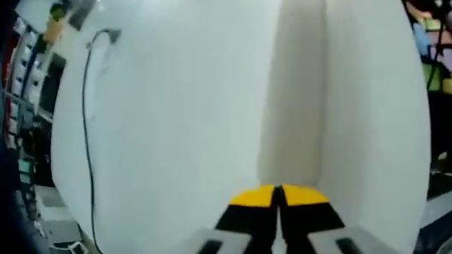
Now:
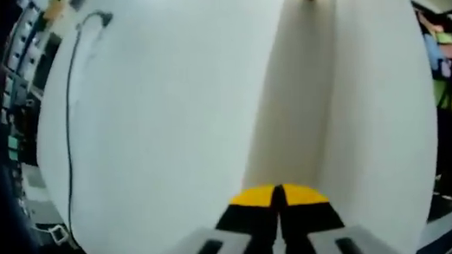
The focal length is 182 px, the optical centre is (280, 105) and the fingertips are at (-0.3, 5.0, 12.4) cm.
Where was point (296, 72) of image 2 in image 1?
[294, 71]
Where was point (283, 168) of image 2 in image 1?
[290, 167]
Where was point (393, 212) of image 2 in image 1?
[392, 204]
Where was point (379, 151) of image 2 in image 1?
[374, 143]
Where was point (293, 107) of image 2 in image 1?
[294, 106]
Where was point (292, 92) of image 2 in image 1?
[292, 91]
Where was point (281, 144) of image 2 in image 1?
[285, 142]
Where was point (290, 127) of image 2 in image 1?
[292, 124]
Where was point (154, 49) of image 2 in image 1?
[162, 60]
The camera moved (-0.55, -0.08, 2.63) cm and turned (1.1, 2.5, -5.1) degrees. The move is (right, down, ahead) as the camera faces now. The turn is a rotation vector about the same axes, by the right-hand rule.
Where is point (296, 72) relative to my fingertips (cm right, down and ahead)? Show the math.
In image 1: (294, 71)
Lens distortion: small
Corrected for the turn = (294, 71) rotated by (-1.1, -2.5, 5.1) degrees = (289, 76)
Shift in x = 289 - 296 = -7 px, too small to triangulate
Depth ≈ 16.8 cm
Right of the camera = (x - centre x) * depth / focal length = (296 - 280) * 16.8 / 182 = 1.5 cm
Down from the camera = (y - centre y) * depth / focal length = (72 - 105) * 16.8 / 182 = -3.0 cm
From the fingertips = (right, down, depth) - fingertips = (1.5, -3.0, 16.8) - (-0.3, 5.0, 12.4) = (1.8, -8.0, 4.4) cm
Would closing now pinch that exact spot? no
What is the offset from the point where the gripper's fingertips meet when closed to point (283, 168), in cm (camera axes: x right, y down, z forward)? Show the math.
In image 1: (290, 167)
Lens distortion: too large to triangulate
Depth ≈ 13.4 cm
Right of the camera ≈ 0.2 cm
Down from the camera ≈ 4.9 cm
From the fingertips = (right, down, depth) - fingertips = (0.2, 4.9, 13.4) - (-0.3, 5.0, 12.4) = (0.5, -0.1, 1.0) cm
Would closing now pinch that exact spot? maybe
